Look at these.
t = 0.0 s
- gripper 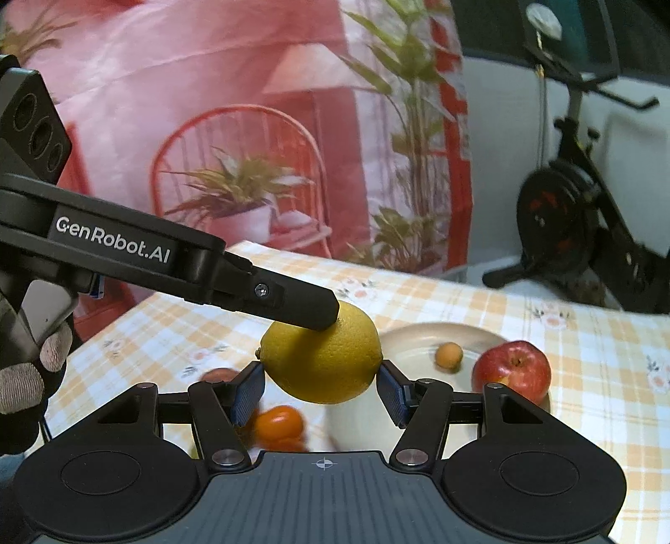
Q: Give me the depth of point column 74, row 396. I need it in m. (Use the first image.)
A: About 0.312 meters.
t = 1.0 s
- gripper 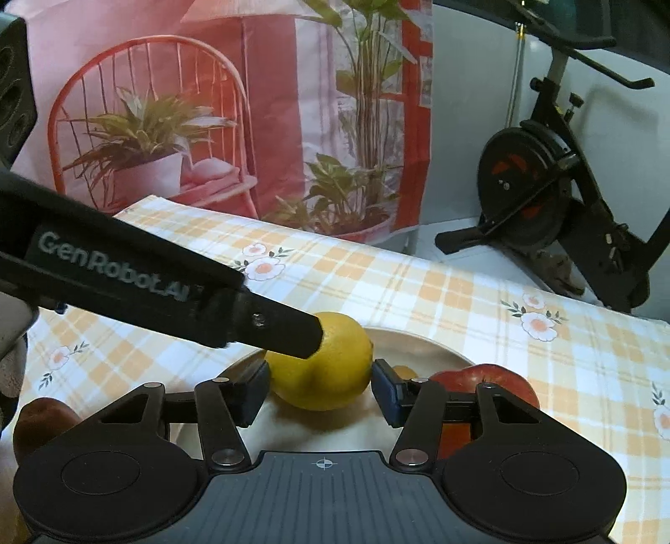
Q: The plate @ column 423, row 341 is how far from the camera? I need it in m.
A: The camera is 0.191 meters from the plate @ column 423, row 341.
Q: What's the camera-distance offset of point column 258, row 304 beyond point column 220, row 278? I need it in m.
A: 0.033 meters farther.
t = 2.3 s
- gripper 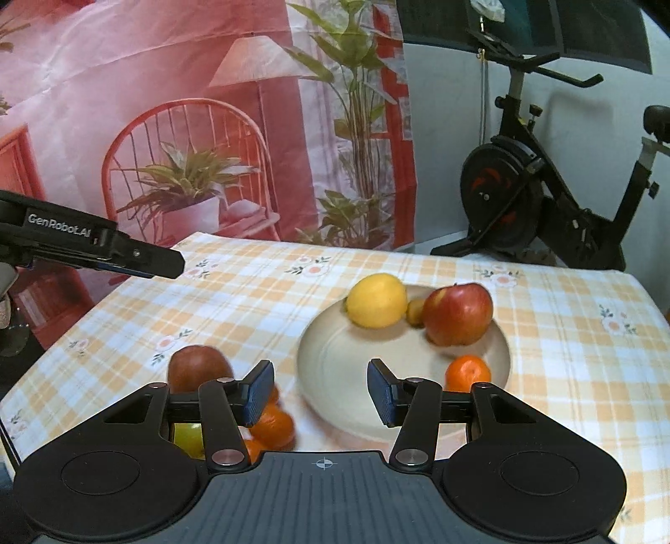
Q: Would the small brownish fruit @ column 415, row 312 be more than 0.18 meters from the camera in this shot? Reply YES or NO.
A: YES
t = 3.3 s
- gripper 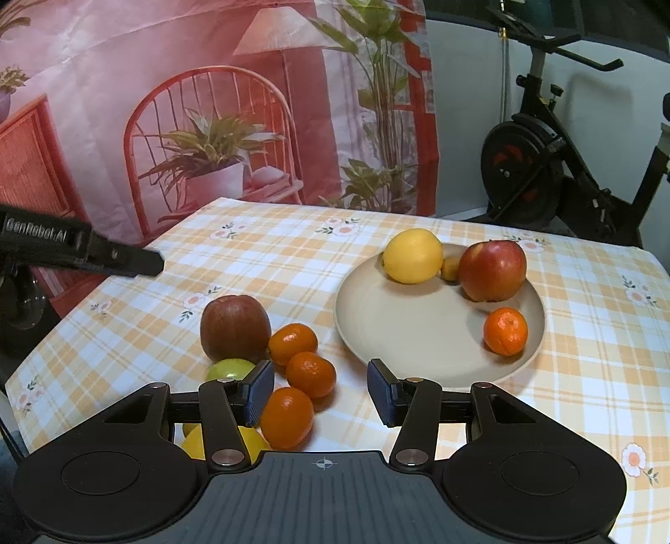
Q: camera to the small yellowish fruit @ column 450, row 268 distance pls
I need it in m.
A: Approximately 0.302 meters.
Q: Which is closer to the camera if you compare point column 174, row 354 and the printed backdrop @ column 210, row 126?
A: Point column 174, row 354, I think.
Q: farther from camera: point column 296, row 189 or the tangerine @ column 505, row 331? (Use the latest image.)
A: Looks like point column 296, row 189.
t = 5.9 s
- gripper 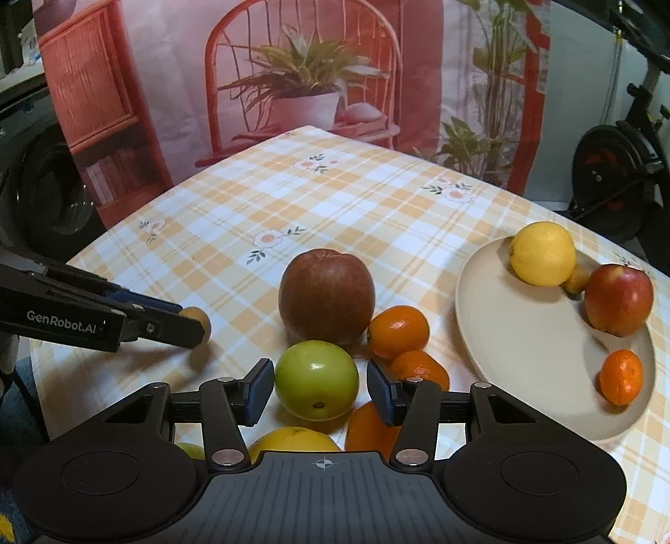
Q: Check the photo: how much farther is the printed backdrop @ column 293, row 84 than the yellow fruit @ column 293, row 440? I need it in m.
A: About 0.400 meters further away.
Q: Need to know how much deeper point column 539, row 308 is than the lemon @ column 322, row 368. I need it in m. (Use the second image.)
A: Around 0.115 meters, I think.
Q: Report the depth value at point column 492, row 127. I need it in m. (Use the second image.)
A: That's 1.090 meters.
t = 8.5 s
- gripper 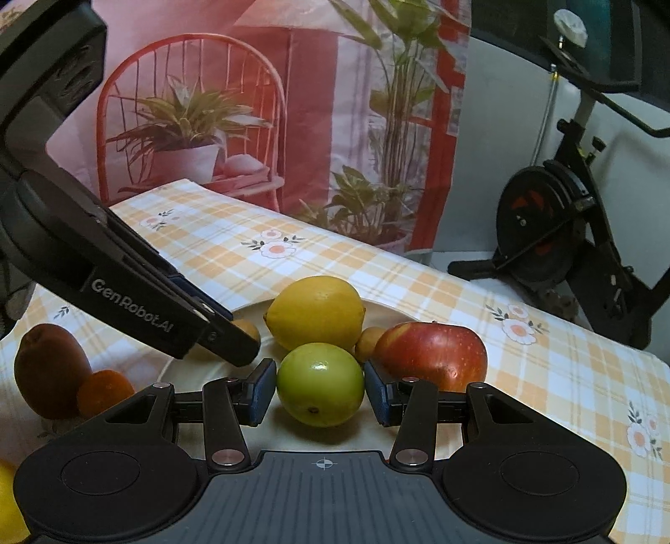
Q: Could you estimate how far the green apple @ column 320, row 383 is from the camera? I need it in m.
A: Close to 0.129 meters.
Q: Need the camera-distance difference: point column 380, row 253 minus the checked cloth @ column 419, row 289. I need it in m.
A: Just about 0.056 meters.
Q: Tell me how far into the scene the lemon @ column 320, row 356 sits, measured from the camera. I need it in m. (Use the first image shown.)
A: 0.130 meters or so.
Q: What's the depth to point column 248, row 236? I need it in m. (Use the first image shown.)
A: Roughly 0.724 meters.
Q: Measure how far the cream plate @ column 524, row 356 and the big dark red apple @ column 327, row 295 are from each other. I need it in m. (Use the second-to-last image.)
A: About 0.149 meters apart.
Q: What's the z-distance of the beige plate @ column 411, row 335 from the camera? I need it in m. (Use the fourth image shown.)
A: It's about 0.266 meters away.
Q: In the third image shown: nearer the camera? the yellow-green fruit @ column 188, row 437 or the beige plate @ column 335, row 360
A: Going with the yellow-green fruit.
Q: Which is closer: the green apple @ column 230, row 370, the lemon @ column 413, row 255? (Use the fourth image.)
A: The green apple, I think.
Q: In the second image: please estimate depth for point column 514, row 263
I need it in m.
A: Somewhere near 1.102 meters.
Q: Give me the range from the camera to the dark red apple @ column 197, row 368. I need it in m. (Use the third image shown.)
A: Estimated at 0.236 meters.
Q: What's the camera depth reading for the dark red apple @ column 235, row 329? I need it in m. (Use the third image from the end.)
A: 0.238 meters from the camera.
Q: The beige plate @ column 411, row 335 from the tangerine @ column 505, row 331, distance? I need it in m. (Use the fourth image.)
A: Around 0.084 meters.
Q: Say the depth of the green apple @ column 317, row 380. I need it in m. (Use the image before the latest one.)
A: 0.156 meters from the camera.
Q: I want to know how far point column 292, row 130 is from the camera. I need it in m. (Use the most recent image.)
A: Its depth is about 0.620 meters.
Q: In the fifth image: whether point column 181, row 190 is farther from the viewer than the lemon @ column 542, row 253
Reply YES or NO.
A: YES
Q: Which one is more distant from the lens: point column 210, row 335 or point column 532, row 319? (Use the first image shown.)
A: Point column 210, row 335 is more distant.
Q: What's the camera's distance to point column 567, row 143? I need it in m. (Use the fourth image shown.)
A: Looks like 0.766 meters.
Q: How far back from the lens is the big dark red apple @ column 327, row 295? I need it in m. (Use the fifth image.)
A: 0.180 meters or so.
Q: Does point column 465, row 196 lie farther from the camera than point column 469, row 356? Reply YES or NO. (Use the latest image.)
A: YES
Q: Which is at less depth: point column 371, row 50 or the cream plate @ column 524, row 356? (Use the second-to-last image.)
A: That's the cream plate @ column 524, row 356.
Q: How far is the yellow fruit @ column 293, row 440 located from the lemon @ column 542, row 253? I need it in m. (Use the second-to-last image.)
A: About 0.224 meters, straight-line.
